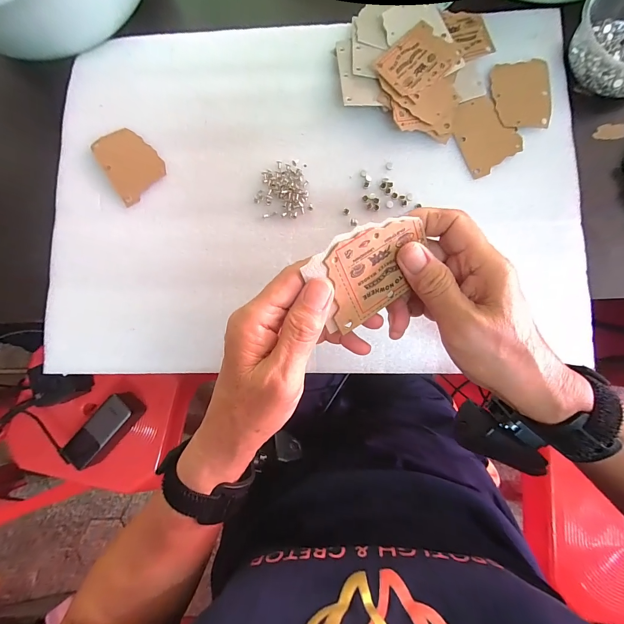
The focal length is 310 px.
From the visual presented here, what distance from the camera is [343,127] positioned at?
31.1 cm

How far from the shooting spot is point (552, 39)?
0.320 m

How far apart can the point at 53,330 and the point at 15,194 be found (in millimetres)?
231

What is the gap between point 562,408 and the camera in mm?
182

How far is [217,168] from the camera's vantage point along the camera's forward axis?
12.60 inches

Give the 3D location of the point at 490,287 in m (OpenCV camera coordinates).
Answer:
(0.104, -0.014, 0.178)

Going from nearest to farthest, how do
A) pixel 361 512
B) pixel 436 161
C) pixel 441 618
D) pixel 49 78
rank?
pixel 441 618 → pixel 361 512 → pixel 436 161 → pixel 49 78

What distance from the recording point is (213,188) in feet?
1.045

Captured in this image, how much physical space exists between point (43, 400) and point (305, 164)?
2.027ft

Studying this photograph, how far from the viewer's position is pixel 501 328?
0.174 m

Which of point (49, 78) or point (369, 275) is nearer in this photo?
point (369, 275)

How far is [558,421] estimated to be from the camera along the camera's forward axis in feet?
0.616

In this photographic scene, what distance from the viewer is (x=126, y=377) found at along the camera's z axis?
59.1 centimetres

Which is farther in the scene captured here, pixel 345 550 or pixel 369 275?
pixel 345 550

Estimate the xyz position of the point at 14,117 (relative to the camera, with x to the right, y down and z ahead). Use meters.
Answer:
(-0.373, -0.244, 0.384)

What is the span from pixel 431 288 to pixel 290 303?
8.7cm

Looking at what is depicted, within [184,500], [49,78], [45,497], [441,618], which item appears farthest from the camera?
[45,497]

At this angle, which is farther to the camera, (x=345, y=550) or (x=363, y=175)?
(x=363, y=175)

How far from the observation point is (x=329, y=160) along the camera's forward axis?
31.1 cm

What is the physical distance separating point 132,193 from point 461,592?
0.413 metres

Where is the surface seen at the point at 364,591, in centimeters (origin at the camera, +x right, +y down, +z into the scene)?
(3.1, 16.5, 18.1)

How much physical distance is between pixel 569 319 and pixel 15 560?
5.639 feet

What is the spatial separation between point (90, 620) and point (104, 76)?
0.495 metres
